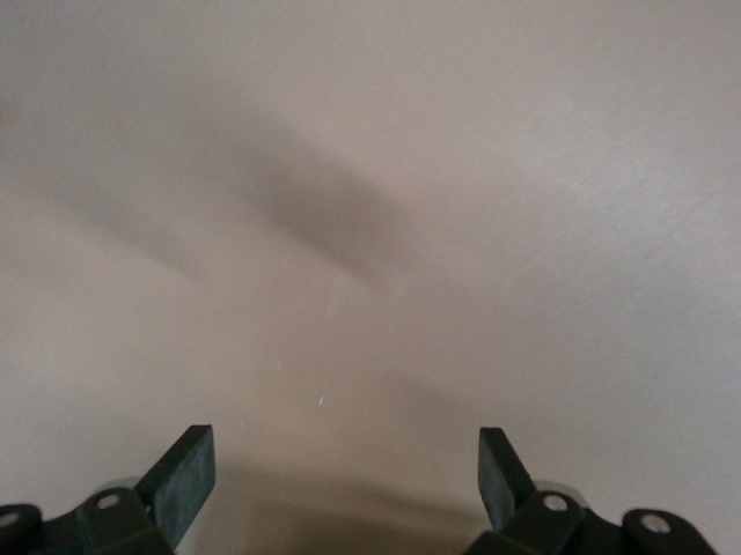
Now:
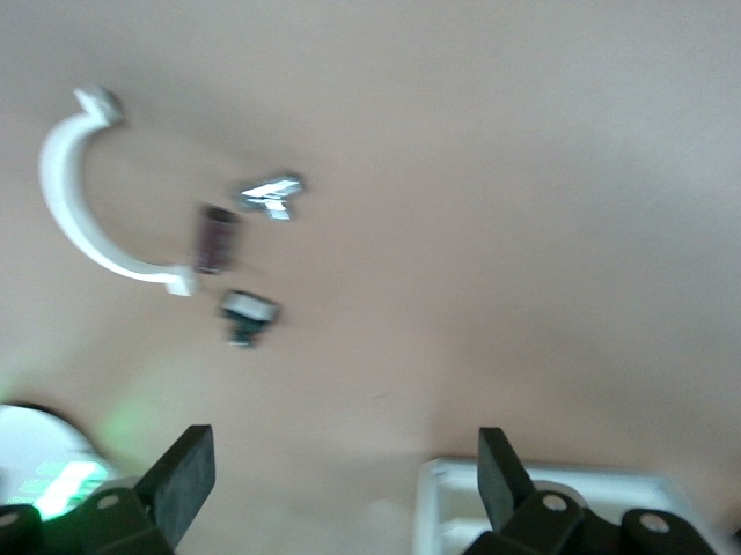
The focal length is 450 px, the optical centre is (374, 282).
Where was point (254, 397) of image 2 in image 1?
out of view
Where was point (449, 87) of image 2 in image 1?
[209, 0]
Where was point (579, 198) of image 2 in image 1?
[422, 243]
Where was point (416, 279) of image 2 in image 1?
[161, 326]
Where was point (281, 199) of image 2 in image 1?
out of view
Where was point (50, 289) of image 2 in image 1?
out of view
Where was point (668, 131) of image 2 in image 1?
[569, 159]
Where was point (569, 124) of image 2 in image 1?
[413, 113]
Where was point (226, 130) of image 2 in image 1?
out of view
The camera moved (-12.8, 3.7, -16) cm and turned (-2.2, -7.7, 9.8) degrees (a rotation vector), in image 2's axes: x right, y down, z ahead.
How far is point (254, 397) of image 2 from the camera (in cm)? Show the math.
Match in image 1: out of view, so can't triangulate
Depth by eye ≈ 54.3 cm
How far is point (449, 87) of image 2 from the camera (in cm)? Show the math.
Match in image 1: (209, 0)
Lens distortion: small
Without the rotation = (209, 0) rotated by (2.2, 7.7, -9.8) degrees = (226, 16)
Shift in x = 226 − 449 = -223 px
Pixels from centre = 226 − 374 = -148 px
Depth = (focal length × move right − pixels from centre × move ahead) ÷ shift = (450 × (-12.8) − (-148) × (-16)) ÷ (-223) = (-5760 − 2368) ÷ (-223) = -8128 ÷ (-223) = 36.4 cm
